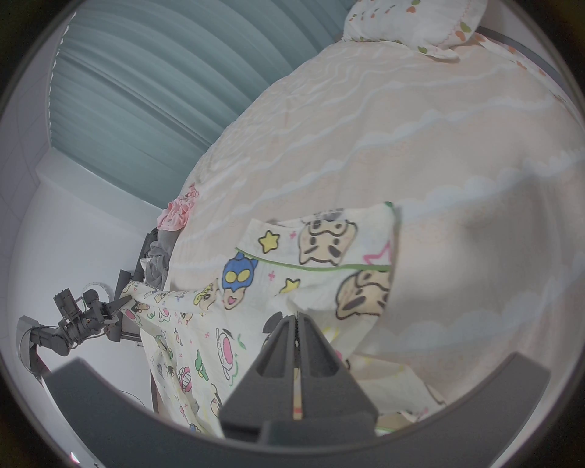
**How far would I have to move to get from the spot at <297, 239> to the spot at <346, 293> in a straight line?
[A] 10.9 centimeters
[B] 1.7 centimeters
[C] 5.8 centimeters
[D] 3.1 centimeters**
[C]

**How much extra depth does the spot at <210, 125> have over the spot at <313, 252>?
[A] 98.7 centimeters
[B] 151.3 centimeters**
[A]

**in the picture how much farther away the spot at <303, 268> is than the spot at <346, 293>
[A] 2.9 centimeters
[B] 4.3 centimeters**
[A]

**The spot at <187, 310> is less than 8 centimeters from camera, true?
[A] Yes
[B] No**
[B]

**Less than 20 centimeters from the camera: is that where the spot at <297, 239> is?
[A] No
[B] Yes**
[B]

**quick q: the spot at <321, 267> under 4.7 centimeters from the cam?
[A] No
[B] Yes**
[A]

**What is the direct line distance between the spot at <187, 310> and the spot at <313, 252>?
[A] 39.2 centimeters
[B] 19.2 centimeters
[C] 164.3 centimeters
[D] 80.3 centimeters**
[B]

